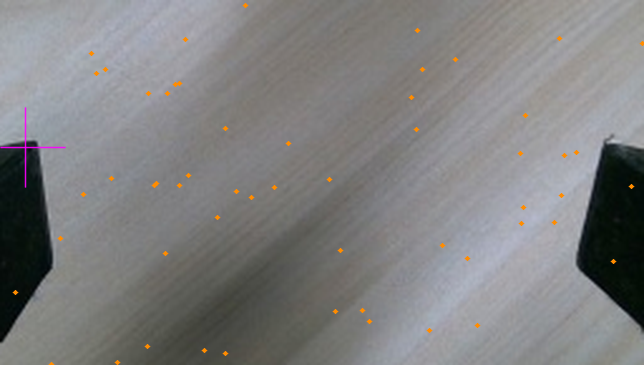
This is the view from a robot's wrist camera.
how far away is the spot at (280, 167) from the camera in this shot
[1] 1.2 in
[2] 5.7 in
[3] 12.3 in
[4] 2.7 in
2
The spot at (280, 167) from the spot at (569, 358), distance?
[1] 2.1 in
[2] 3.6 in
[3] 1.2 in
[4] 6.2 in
2
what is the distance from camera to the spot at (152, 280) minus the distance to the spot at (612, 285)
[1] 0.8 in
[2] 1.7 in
2
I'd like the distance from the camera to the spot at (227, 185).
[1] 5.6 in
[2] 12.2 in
1
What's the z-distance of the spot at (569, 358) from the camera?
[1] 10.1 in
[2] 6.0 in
2
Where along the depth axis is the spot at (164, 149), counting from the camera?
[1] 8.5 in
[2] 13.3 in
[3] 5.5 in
3
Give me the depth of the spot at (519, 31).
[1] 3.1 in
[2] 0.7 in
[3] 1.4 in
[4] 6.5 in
4
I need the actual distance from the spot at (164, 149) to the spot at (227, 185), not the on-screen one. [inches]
0.7 in.
